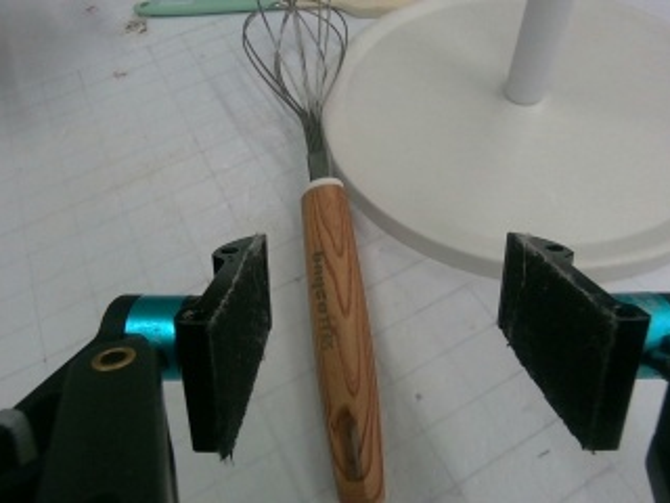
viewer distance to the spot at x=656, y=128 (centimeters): 20.9
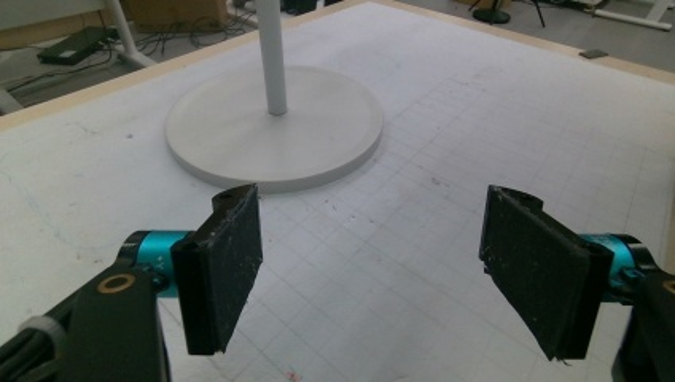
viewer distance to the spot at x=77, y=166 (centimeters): 28.9
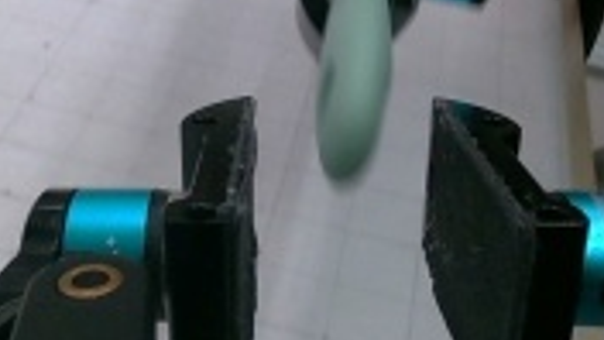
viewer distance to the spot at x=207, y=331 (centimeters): 7.9
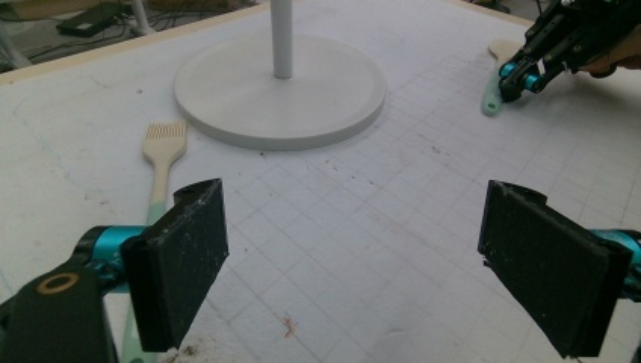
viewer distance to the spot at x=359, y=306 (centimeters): 18.0
